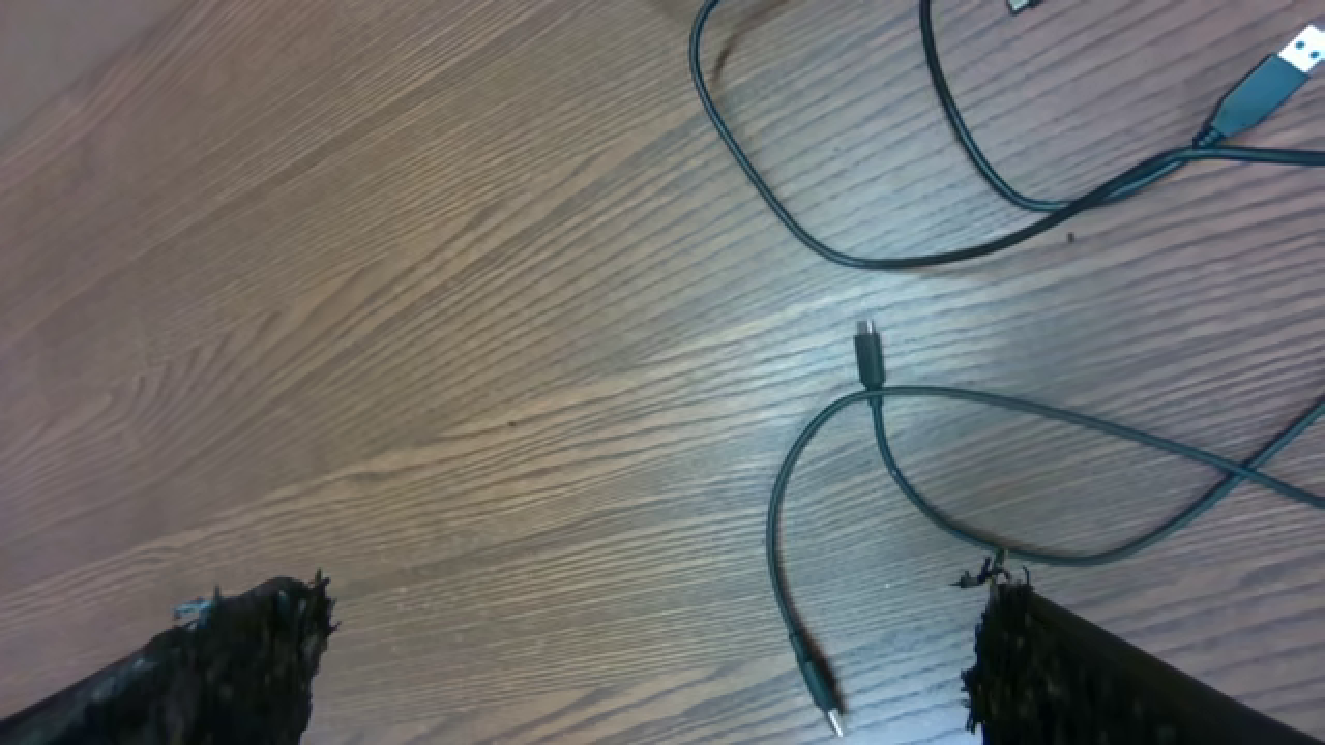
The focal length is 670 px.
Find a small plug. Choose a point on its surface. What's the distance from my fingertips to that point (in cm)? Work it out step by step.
Where the fingertips would meet: pixel (655, 615), depth ≈ 9.5 cm
Small plug: pixel (866, 334), depth ≈ 31.5 cm
Forward = object depth - fingertip depth = 31.5 - 9.5 = 22.0 cm
Right of the fingertips ≈ 9.8 cm
Down from the fingertips ≈ -5.1 cm
Straight-line distance = √(forward² + right² + down²) = √(22.0² + 9.8² + (-5.1)²) = 24.6 cm
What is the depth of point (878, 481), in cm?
32.1
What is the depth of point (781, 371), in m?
0.34
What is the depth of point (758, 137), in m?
0.34
